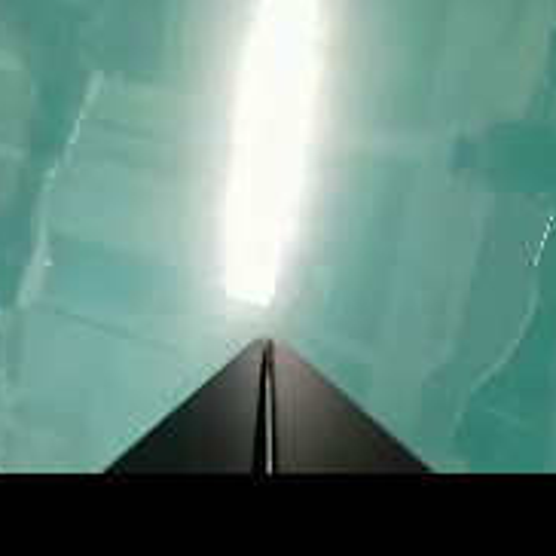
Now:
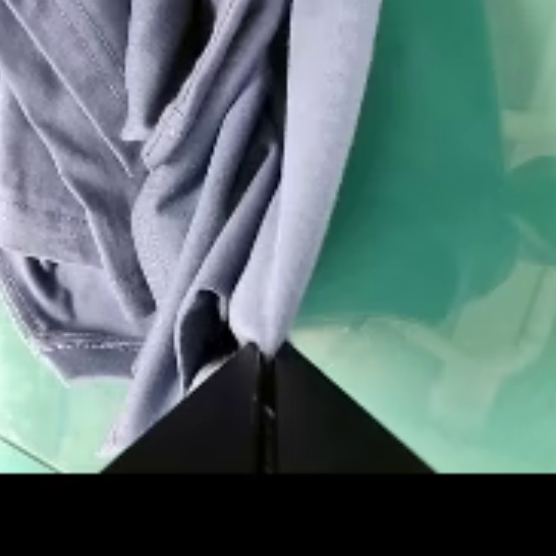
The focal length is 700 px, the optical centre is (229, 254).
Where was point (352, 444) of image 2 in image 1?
on the gripper
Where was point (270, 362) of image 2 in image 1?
on the gripper
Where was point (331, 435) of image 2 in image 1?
on the gripper
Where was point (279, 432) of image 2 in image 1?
on the gripper
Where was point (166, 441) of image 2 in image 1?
on the gripper
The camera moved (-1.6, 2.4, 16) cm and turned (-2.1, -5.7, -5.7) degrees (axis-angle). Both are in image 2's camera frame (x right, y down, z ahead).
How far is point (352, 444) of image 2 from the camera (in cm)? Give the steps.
In image 1: it moves with the camera, so can't triangulate
Estimated depth ≈ 11.3 cm
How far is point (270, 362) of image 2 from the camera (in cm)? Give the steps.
In image 1: it moves with the camera, so can't triangulate
Estimated depth ≈ 15.1 cm
